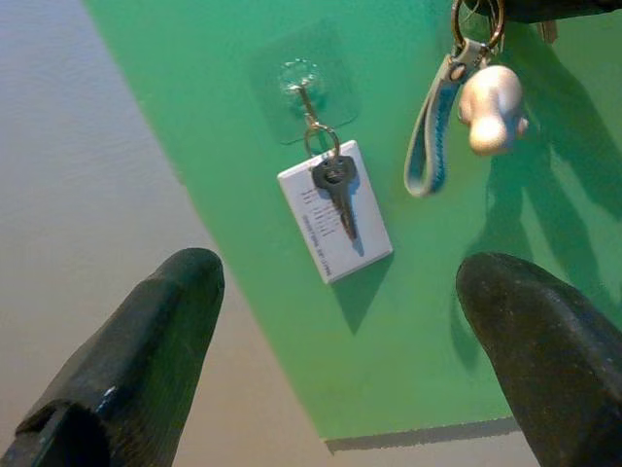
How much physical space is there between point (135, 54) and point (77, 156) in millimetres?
78

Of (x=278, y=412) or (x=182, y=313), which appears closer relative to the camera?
(x=182, y=313)

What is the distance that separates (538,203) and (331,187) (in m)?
0.119

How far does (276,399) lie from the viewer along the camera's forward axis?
34.2 cm

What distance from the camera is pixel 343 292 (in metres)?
0.265

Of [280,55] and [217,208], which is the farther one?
[217,208]

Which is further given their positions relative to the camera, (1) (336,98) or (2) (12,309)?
(2) (12,309)

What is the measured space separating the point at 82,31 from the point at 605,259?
0.323 metres

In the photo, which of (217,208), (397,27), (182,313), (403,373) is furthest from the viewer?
(403,373)

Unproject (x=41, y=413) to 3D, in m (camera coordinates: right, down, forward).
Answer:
(-0.038, 0.024, 0.055)

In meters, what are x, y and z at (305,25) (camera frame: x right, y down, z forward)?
(-0.004, -0.103, 0.188)

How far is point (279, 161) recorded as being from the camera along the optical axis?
0.222m

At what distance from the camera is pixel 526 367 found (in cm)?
7.5

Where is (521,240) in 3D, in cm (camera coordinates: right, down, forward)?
(12.5, 0.1, 23.7)

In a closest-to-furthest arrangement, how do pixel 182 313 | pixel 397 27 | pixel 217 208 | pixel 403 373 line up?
pixel 182 313 < pixel 397 27 < pixel 217 208 < pixel 403 373

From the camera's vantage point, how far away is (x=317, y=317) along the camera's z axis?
11.02 inches

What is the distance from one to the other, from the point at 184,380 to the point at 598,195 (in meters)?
0.240

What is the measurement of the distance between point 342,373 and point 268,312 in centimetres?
8.0

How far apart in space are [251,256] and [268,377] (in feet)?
0.401

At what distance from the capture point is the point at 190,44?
0.195 meters

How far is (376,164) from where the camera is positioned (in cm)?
21.8

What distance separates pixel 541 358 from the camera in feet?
0.232

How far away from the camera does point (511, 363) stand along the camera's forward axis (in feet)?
0.263
